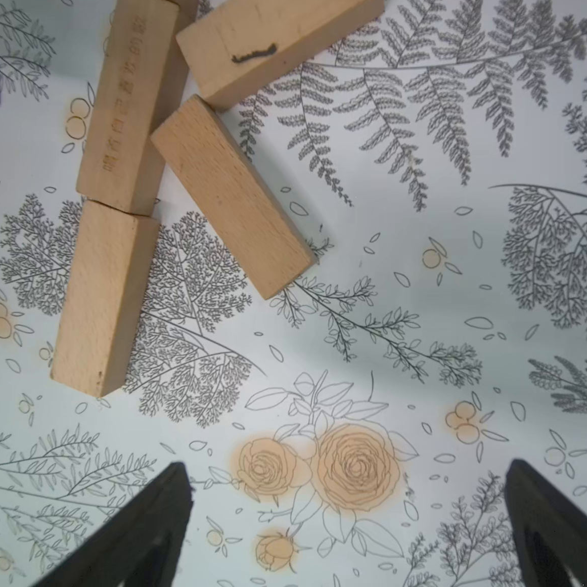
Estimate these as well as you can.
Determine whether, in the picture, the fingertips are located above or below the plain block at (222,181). Below.
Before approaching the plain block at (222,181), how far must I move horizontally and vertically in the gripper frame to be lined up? Left: 4.9 cm; up: 6.2 cm.
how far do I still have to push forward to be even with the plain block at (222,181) 7.4 cm.
